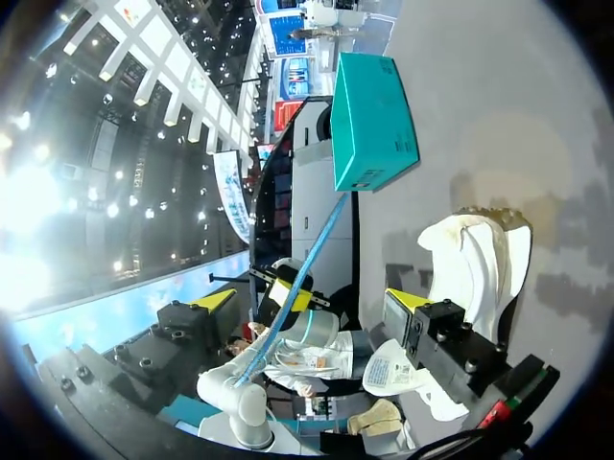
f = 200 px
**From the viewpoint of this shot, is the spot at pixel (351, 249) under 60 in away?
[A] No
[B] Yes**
A

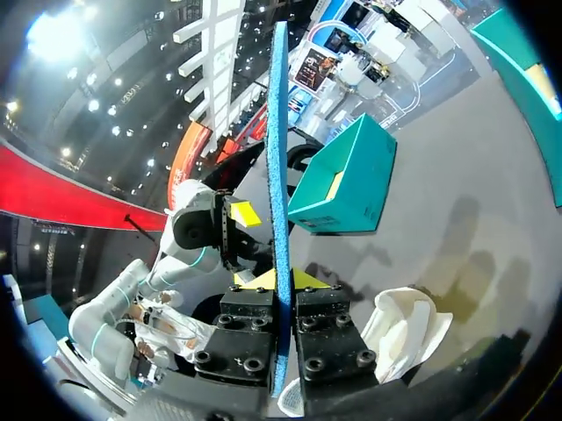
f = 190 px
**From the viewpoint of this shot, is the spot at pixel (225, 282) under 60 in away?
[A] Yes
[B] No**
B

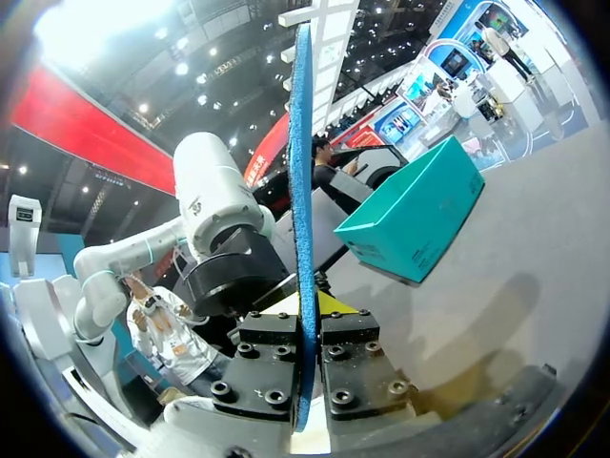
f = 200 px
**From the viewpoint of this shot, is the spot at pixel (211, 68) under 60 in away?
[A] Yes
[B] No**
B

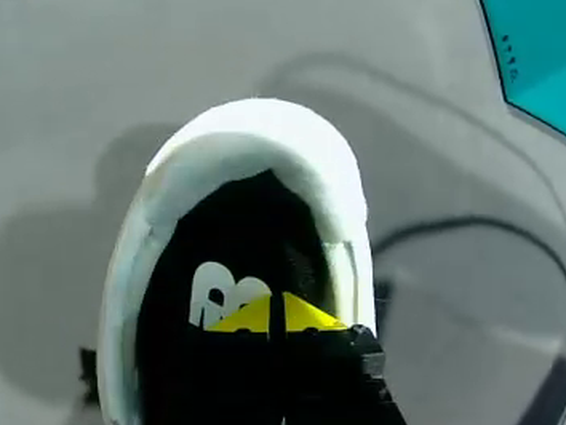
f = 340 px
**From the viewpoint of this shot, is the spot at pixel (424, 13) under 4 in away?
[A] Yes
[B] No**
B

